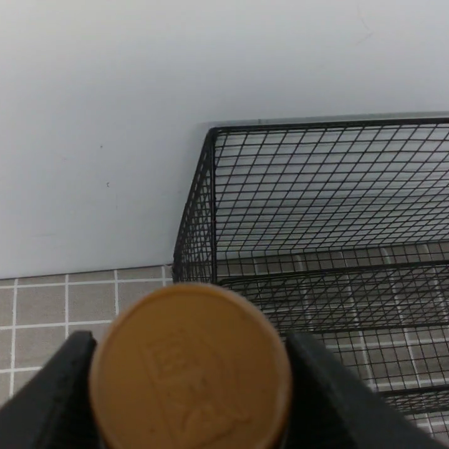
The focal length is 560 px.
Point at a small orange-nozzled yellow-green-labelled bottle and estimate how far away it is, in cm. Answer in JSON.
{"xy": [191, 378], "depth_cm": 8.6}
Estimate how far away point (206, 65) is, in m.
0.314
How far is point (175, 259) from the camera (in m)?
0.537
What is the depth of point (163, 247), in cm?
53.2
